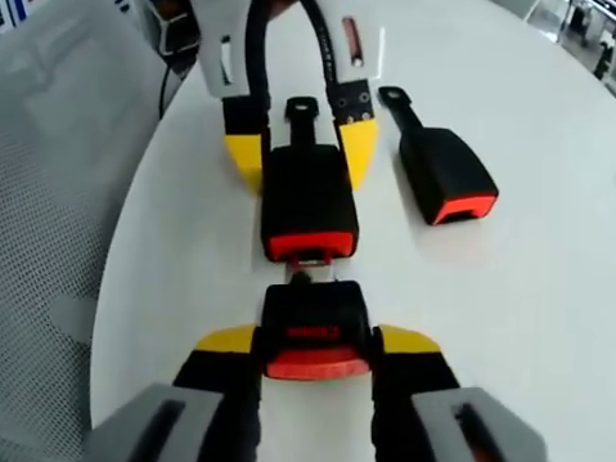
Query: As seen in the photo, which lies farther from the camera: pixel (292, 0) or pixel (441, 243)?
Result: pixel (441, 243)
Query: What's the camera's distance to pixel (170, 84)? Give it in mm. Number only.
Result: 261
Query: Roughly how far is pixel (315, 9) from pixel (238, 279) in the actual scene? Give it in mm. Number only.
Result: 151
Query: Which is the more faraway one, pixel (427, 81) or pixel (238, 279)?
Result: pixel (427, 81)
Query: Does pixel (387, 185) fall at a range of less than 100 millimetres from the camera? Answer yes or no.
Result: No
